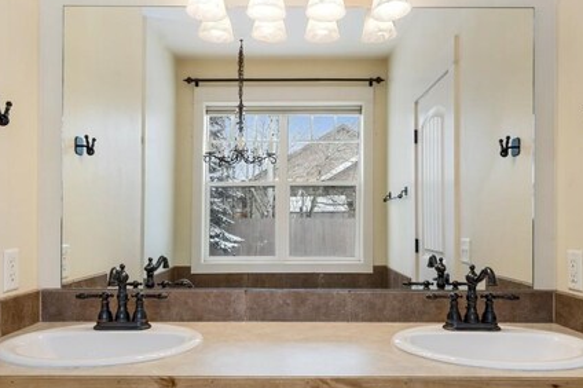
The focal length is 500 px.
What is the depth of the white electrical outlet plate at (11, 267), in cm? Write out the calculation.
Edge pixels: (11, 248), (10, 291)
True size ≈ 13.0 cm
Apparent size = √((11 - 10)² + (291 - 248)²) = 43 px
Distance = focal length × true size / apparent size = 500 × 13.0 / 43 = 151.2 cm
